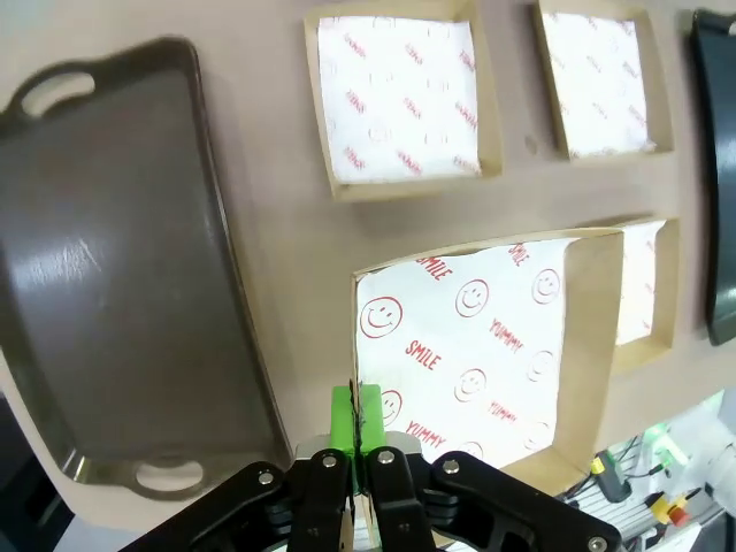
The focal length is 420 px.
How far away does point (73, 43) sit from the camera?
0.263m

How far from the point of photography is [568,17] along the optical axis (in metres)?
0.289

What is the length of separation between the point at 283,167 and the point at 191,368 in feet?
0.633

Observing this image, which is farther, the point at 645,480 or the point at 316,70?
the point at 645,480

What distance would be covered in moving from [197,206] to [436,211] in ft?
0.631

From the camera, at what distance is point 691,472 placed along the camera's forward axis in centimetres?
52.1

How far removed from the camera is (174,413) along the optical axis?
14.00 inches

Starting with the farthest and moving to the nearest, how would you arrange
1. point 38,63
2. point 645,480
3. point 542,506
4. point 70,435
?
point 645,480 → point 70,435 → point 38,63 → point 542,506

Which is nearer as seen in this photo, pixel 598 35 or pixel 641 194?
pixel 598 35

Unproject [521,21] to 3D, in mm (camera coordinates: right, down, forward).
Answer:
(132, -223, 291)

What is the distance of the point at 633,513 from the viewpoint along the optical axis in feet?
2.204

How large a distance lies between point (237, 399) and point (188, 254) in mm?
137

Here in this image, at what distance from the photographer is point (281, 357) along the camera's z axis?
1.156 feet

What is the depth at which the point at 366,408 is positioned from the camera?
0.416 feet

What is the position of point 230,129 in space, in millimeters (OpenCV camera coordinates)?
(-107, -119, 300)

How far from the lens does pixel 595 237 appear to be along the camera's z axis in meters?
0.162

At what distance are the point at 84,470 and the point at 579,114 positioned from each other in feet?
2.044
